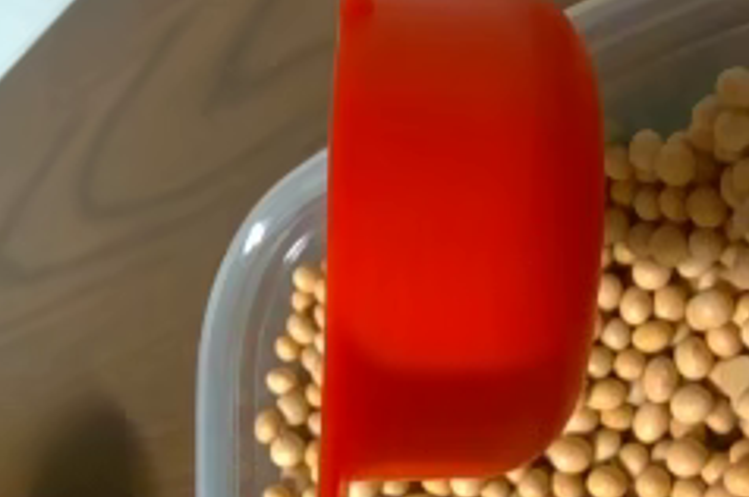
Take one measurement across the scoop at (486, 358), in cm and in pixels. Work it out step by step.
True size ~ 2.7 cm
Edges: (325, 354), (583, 362)
Apparent size = sqrt((583 - 325)**2 + (362 - 354)**2) = 258 px
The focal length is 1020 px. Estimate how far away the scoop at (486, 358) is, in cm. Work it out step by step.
Depth = focal length * true size / apparent size = 1020 * 2.7 / 258 = 10.7 cm
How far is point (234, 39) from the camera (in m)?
0.37
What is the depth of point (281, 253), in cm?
21.6
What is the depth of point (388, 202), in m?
0.10
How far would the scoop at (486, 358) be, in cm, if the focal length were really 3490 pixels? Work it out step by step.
Depth = focal length * true size / apparent size = 3490 * 2.7 / 258 = 36.5 cm
